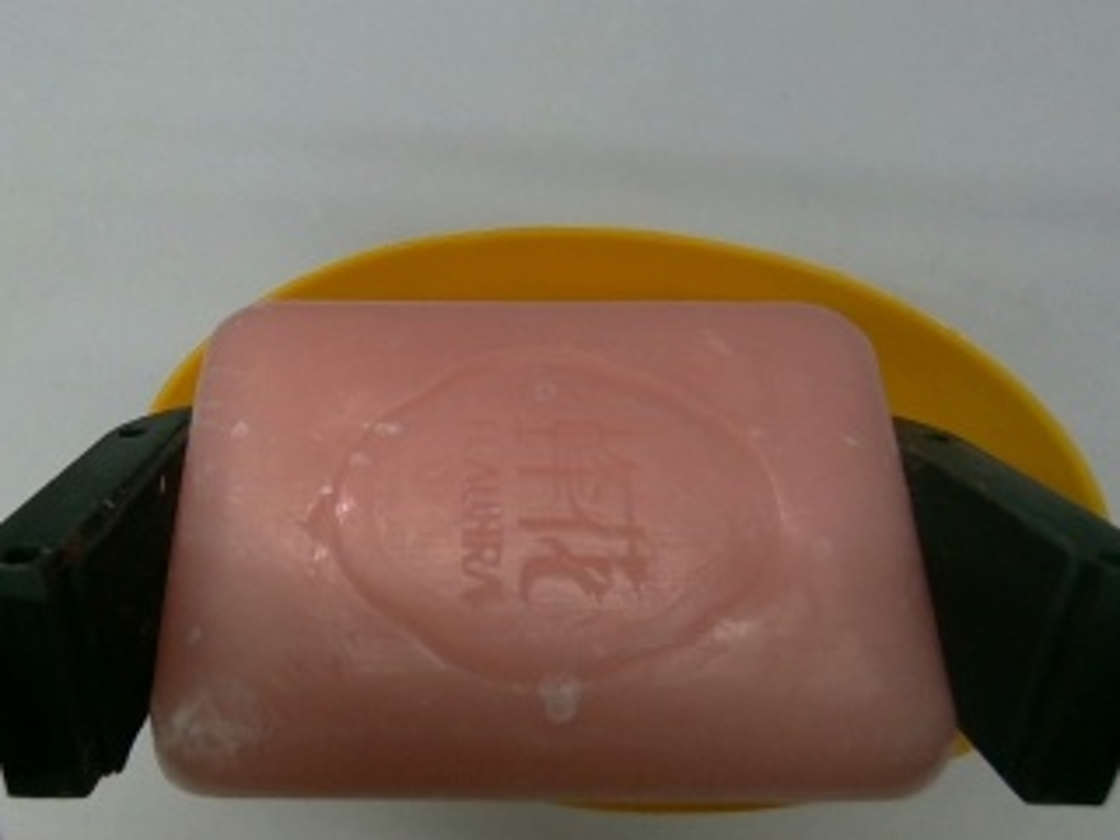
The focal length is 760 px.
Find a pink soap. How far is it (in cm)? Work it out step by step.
Pixel: (547, 586)
Edge pixels: (173, 553), (918, 553)
Size in the image = 918 − 173 = 745 px
Actual size ≈ 7.4 cm
Distance from the camera = focal length × actual size ÷ size in the image = 760 × 7.4 ÷ 745 = 7.5 cm
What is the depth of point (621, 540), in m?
0.072
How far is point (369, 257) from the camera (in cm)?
11.5
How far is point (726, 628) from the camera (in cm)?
7.0
